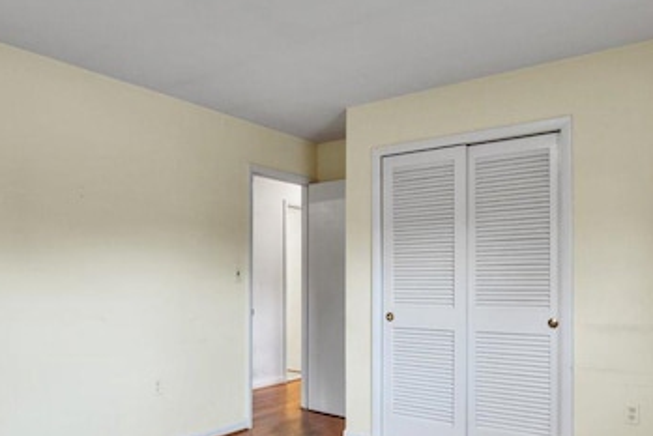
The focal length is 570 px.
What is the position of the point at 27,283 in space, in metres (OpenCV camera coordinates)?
(-1.72, 0.38, 3.19)

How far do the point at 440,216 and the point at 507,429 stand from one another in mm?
1449

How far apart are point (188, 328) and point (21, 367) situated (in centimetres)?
124

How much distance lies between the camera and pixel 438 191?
3.93 m

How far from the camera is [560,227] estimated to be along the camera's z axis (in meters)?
3.45

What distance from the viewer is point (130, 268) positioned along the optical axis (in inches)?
148

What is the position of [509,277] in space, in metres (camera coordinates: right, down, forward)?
(1.15, 0.39, 3.61)

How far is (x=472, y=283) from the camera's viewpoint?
147 inches

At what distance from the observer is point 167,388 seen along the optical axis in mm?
3913

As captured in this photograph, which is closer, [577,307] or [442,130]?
[577,307]

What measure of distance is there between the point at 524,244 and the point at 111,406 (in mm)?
2830

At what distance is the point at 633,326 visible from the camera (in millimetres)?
3160

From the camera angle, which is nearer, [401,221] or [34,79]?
[34,79]

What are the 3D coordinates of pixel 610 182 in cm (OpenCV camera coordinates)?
(161, -19, 331)

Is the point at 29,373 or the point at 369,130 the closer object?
the point at 29,373

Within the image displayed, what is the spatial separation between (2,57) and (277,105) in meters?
1.82

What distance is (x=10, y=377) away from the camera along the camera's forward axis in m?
3.06

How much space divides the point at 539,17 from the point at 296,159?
270cm

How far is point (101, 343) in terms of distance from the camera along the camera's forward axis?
11.6ft

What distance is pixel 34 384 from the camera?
3.16m

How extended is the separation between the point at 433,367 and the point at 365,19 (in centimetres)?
227
